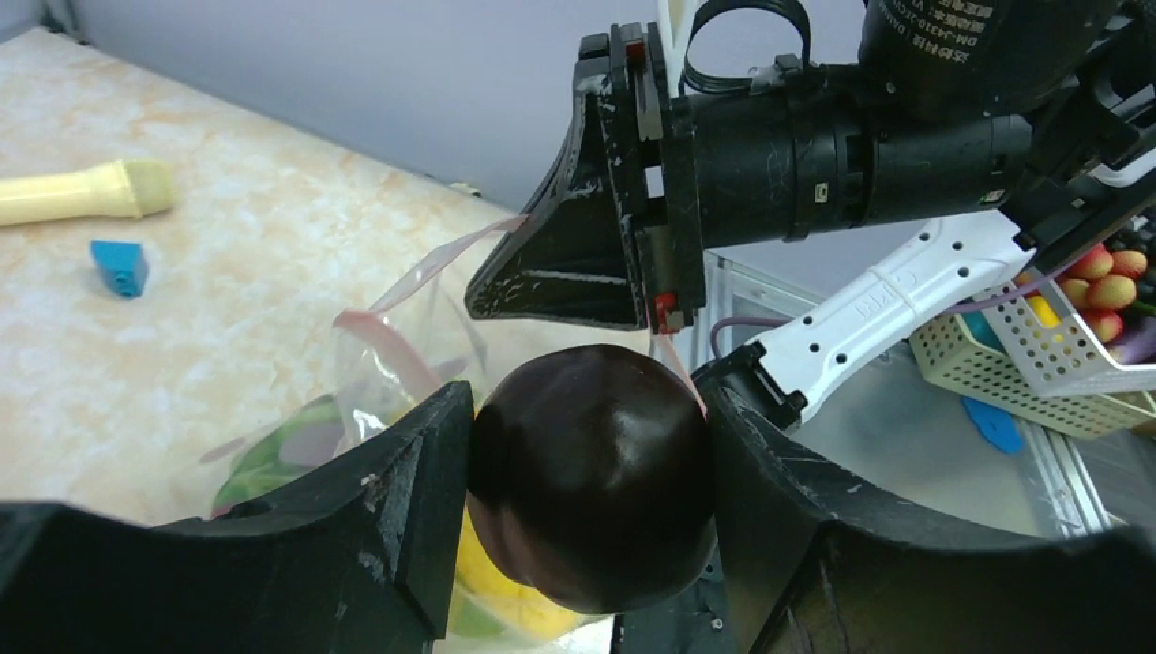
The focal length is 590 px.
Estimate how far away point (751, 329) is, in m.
0.69
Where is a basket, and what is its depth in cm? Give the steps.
Position in the image: (1065, 364)
Edge pixels: (1034, 392), (1086, 327)
Apparent size = sqrt((1086 - 1034)^2 + (392 - 327)^2) = 83 px
Actual size: about 8.4 cm
Distance = focal length * actual size / apparent size = 590 * 8.4 / 83 = 59.7 cm
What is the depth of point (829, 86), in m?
0.19
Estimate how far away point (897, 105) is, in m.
0.18
